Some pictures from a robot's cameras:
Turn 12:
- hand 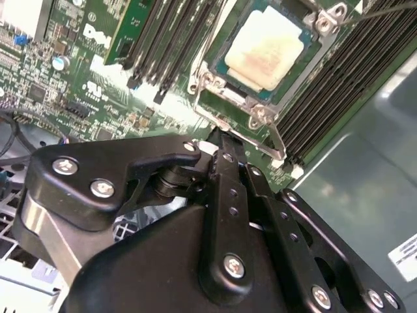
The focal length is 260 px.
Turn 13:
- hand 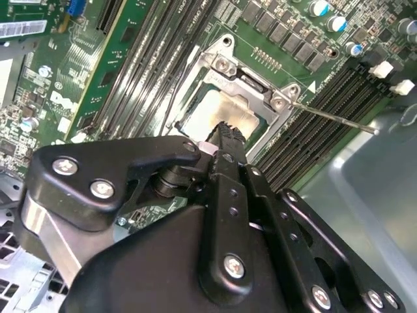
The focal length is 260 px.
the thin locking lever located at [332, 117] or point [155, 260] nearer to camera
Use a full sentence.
Comparing the thin locking lever located at [332, 117] with point [155, 260], the nearer to the camera is point [155, 260].
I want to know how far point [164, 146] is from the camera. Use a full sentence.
The picture puts point [164, 146] at a depth of 10.4 cm.
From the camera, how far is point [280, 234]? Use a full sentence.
Relative to the camera, point [280, 234] sits at a depth of 8.2 cm.
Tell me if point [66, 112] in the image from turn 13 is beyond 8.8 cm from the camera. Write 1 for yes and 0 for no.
1
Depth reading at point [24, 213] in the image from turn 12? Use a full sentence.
Point [24, 213] in the image from turn 12 appears at a camera distance of 7.2 cm.
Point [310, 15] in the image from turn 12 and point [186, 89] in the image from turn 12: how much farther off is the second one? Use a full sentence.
With point [310, 15] in the image from turn 12 set to zero depth, point [186, 89] in the image from turn 12 sits at 2.9 cm.
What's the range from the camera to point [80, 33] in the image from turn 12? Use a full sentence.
In camera coordinates, point [80, 33] in the image from turn 12 has a depth of 17.7 cm.
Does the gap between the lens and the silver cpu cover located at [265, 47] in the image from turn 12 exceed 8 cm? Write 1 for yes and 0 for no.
1
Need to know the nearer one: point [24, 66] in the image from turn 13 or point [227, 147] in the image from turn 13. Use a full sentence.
When point [24, 66] in the image from turn 13 and point [227, 147] in the image from turn 13 are compared by distance to the camera, the closer is point [227, 147] in the image from turn 13.
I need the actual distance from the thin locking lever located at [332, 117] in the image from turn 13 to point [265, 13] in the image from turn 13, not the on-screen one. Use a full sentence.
The actual distance between the thin locking lever located at [332, 117] in the image from turn 13 and point [265, 13] in the image from turn 13 is close to 8.5 cm.
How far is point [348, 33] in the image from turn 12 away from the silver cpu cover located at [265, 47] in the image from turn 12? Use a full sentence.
The direct distance between point [348, 33] in the image from turn 12 and the silver cpu cover located at [265, 47] in the image from turn 12 works out to 5.7 cm.
